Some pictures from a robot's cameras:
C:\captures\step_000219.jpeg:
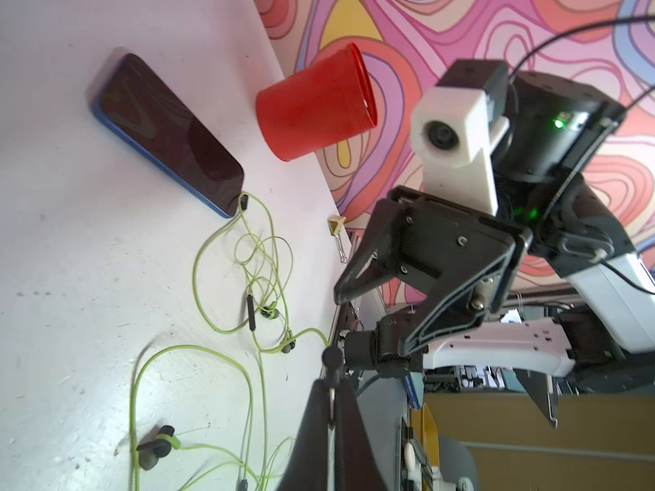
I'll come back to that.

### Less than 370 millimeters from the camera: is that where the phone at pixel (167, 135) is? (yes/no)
Yes.

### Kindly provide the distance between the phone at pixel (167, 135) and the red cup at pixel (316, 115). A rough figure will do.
194 millimeters.

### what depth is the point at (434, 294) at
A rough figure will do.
163 millimeters.

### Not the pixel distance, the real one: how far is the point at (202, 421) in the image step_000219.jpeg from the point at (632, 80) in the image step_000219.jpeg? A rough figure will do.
738 millimeters.

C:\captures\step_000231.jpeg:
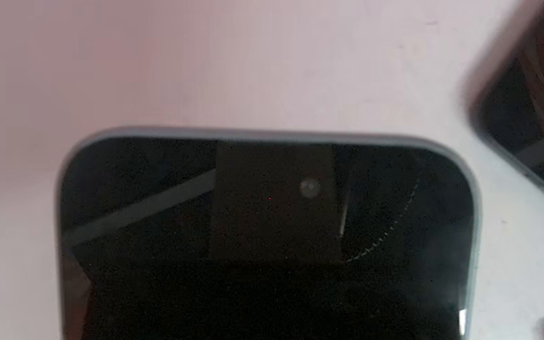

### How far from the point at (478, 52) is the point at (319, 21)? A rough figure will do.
61 millimeters.

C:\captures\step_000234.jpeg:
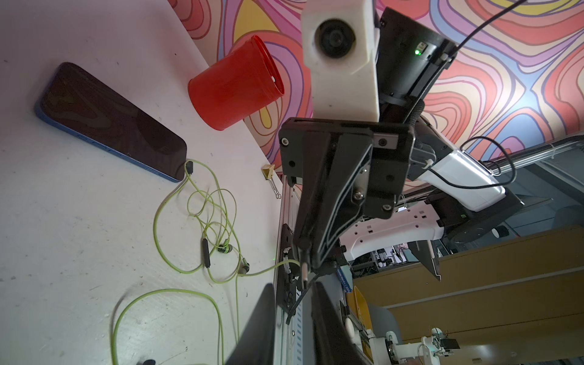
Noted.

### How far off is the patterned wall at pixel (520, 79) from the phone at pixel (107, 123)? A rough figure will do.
883 millimeters.

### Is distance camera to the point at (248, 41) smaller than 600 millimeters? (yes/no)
Yes.

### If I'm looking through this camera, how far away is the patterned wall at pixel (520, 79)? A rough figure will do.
536 millimeters.

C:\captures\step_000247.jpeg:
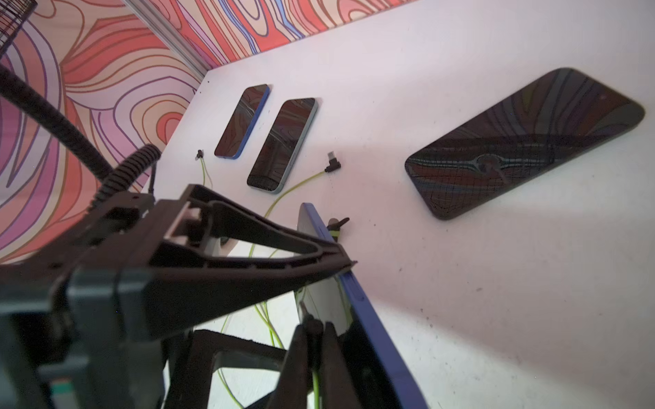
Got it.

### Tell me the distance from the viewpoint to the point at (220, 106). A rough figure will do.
513 millimeters.

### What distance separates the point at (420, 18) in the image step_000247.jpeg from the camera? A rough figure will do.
331 millimeters.

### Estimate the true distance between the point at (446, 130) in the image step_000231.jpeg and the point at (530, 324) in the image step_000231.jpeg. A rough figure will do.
77 millimeters.

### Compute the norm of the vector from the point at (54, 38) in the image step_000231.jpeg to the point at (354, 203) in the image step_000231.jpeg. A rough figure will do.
149 millimeters.

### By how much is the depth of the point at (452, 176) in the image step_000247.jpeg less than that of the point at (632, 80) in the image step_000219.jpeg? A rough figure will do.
217 millimeters.

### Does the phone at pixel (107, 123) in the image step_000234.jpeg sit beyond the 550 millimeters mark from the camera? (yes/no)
No.

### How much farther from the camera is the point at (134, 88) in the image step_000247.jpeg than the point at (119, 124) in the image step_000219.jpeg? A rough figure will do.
339 millimeters.

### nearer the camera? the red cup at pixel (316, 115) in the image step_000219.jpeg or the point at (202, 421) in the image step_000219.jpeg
The point at (202, 421) in the image step_000219.jpeg.

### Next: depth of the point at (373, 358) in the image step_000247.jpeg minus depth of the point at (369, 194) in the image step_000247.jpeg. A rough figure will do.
-180 millimeters.

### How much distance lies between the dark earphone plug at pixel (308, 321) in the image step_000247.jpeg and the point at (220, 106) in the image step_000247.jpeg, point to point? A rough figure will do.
544 millimeters.

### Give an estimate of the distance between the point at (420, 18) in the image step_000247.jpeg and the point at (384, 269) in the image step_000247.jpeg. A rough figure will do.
329 millimeters.

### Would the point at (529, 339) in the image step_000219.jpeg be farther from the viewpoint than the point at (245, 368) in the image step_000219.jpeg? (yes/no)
Yes.

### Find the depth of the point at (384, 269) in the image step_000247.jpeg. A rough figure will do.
216 millimeters.

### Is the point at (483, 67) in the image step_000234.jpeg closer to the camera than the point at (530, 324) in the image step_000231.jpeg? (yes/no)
No.

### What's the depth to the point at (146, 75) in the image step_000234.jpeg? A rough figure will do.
299 millimeters.

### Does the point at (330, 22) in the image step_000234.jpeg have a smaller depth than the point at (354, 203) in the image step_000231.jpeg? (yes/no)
No.

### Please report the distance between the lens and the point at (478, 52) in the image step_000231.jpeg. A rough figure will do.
181 millimeters.

